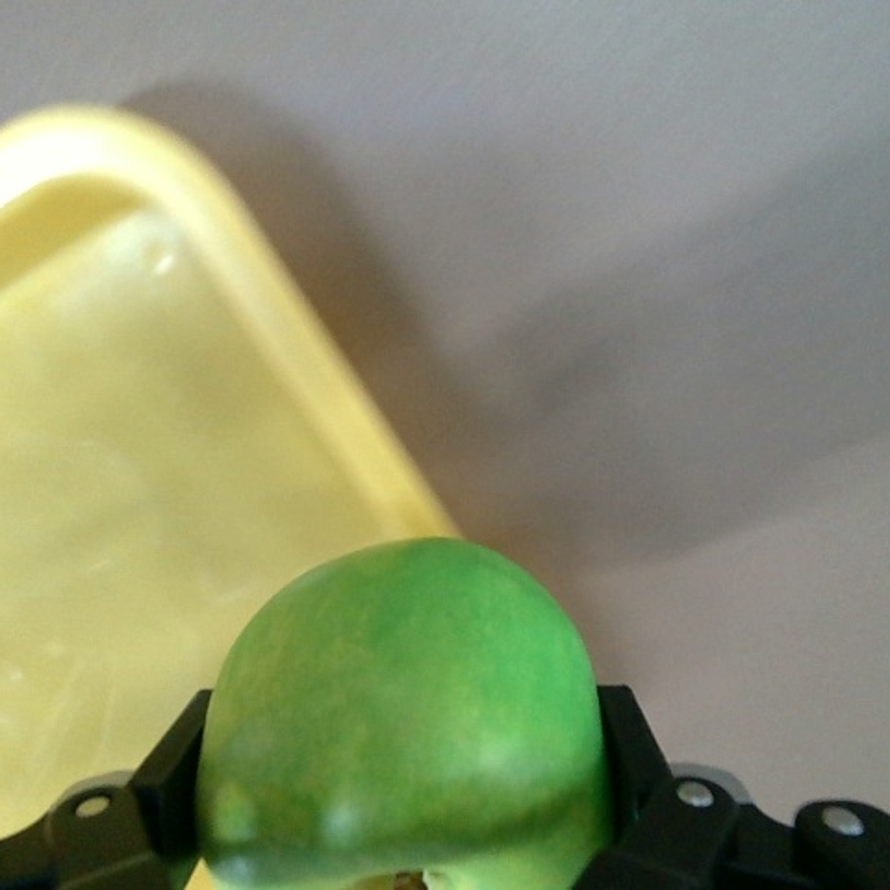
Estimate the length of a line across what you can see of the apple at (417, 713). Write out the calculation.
Physical size ≈ 7.1 cm
Endpoints: (206, 713), (601, 713)
Size in the image = 601 - 206 = 395 px
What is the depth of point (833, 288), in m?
0.20
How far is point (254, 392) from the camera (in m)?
0.21
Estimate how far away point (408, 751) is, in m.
0.11
